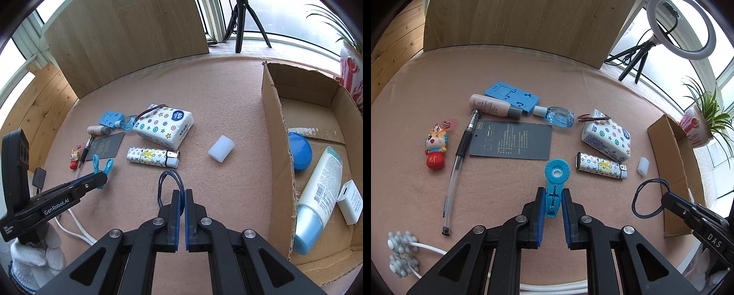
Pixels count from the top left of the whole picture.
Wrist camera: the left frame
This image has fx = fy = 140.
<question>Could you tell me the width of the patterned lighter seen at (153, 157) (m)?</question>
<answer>Best guess: 0.023 m.</answer>
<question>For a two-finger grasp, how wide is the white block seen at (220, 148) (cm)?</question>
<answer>Somewhere near 2.1 cm.</answer>
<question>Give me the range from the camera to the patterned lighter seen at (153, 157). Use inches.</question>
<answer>The camera is 7.2 in from the patterned lighter seen at (153, 157).</answer>
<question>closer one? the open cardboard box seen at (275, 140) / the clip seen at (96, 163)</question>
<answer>The open cardboard box sits closer.</answer>
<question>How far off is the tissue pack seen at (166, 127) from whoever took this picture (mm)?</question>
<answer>I'd say 177 mm.</answer>
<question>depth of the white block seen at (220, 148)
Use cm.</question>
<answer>Approximately 16.2 cm.</answer>
